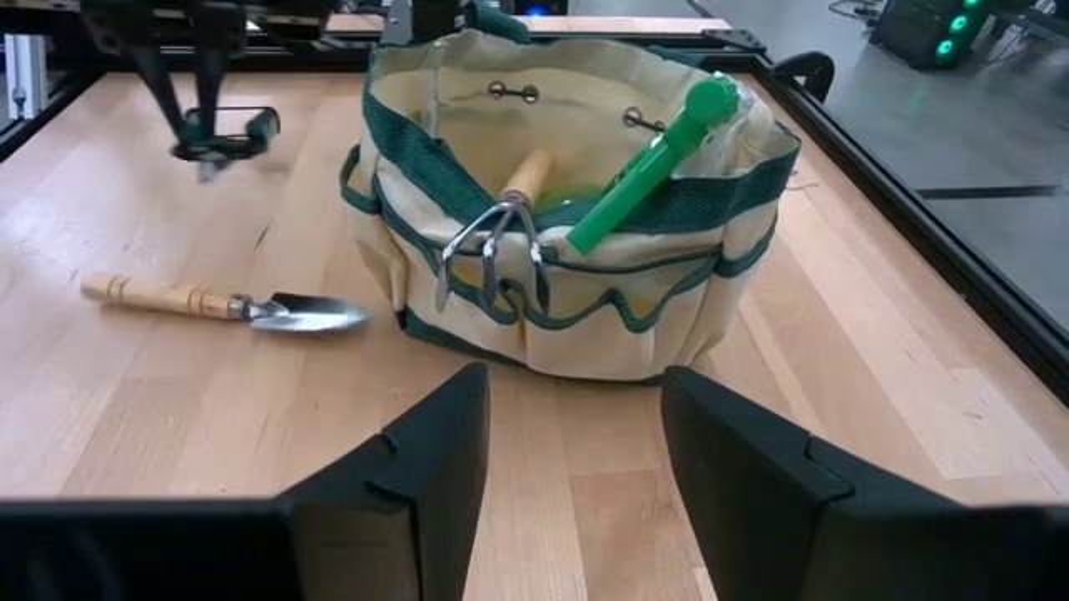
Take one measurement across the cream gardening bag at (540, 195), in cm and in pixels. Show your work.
Physical size ≈ 18.0 cm
Endpoints: (359, 145), (758, 256)
Size in the image = sqrt((758 - 359)^2 + (256 - 145)^2) = 414 px
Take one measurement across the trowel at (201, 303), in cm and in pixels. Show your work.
Physical size ≈ 17.6 cm
Endpoints: (81, 291), (362, 320)
Size in the image = sqrt((362 - 81)^2 + (320 - 291)^2) = 282 px
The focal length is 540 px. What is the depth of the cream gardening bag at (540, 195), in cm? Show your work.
Depth = focal length * physical size / size in the image = 540 * 18.0 / 414 = 23.5 cm
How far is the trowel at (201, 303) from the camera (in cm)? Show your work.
Depth = focal length * physical size / size in the image = 540 * 17.6 / 282 = 33.7 cm
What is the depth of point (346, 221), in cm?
39.6
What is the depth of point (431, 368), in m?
0.304
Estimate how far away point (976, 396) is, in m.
0.305
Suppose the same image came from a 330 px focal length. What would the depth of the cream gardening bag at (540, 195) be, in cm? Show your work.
Depth = focal length * physical size / size in the image = 330 * 18.0 / 414 = 14.3 cm
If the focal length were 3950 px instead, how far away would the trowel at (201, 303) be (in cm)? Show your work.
Depth = focal length * physical size / size in the image = 3950 * 17.6 / 282 = 246.5 cm
